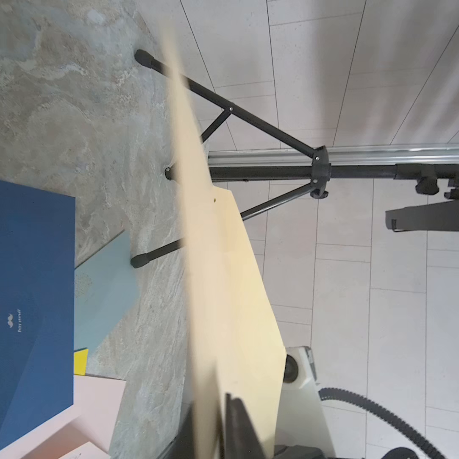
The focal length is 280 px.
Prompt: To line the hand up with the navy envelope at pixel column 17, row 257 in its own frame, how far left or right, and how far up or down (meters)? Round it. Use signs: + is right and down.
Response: -0.19, 0.04

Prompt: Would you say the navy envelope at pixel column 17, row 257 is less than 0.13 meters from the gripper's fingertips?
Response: No

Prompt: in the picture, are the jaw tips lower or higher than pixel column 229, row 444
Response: Higher

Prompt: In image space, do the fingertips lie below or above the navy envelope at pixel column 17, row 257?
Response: Below

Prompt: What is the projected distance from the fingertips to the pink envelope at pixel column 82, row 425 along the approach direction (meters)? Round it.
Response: 0.16

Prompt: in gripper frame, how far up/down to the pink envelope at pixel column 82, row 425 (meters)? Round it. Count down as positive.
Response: 0.26

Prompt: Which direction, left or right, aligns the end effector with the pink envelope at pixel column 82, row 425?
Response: left

